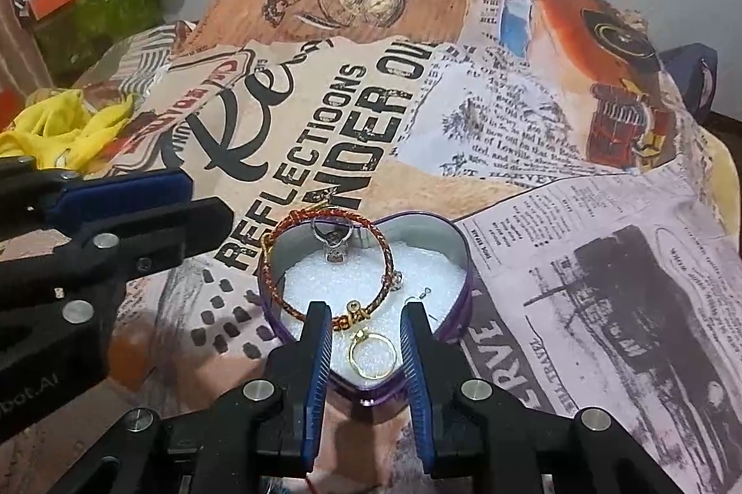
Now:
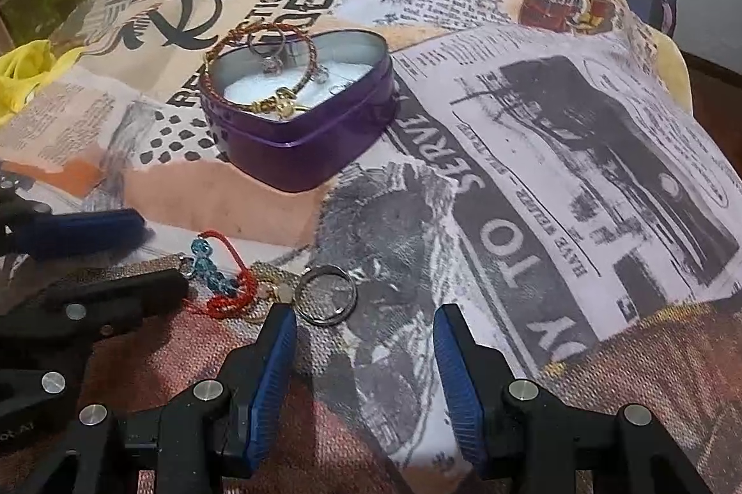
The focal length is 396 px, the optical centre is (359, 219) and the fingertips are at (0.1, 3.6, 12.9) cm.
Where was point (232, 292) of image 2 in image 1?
out of view
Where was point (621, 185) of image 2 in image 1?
[672, 407]
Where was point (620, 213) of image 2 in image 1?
[666, 443]
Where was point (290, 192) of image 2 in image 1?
[360, 422]
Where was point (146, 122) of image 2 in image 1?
[194, 283]
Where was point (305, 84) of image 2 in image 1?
[380, 302]
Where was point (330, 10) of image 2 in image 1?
[393, 146]
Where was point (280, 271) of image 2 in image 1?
out of view
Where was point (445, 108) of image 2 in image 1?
[518, 311]
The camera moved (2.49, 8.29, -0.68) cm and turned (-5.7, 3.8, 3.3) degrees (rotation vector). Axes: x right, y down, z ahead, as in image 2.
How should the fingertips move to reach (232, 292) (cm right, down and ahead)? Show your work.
Same point in image 1: out of view, so can't triangulate
Estimated depth ~ 14.1 cm
Right of the camera ~ -4.7 cm
Down from the camera ~ 2.7 cm
Offset = (right, down, depth) - fingertips = (-4.7, 2.7, 14.1) - (0.1, 3.6, 12.9) = (-4.8, -0.9, 1.2) cm
If I closed now, would that point be between the fingertips? maybe
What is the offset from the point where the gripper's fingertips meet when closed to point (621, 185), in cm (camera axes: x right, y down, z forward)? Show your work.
Same point in image 1: (672, 407)
Lens distortion: too large to triangulate
Estimated depth ~ 15.0 cm
Right of the camera ~ 11.8 cm
Down from the camera ~ -1.5 cm
Offset = (right, down, depth) - fingertips = (11.8, -1.5, 15.0) - (0.1, 3.6, 12.9) = (11.7, -5.1, 2.1) cm
If I closed now, would that point be between the fingertips? no
